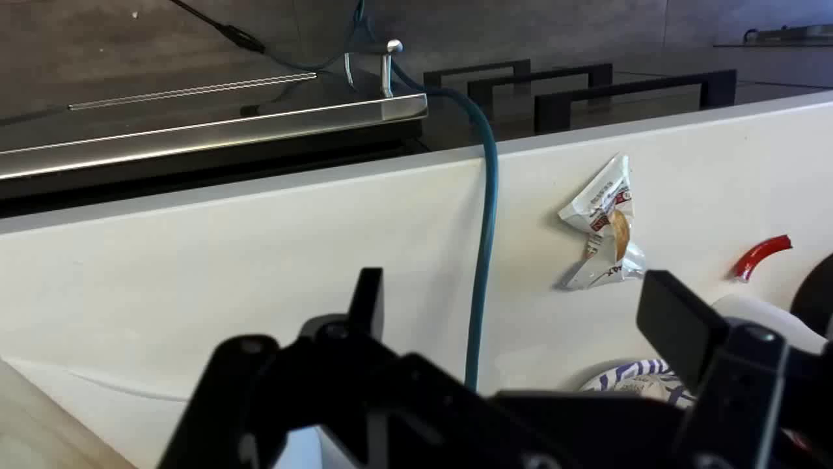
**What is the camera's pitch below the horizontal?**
66°.

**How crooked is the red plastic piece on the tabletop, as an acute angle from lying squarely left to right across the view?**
38°.

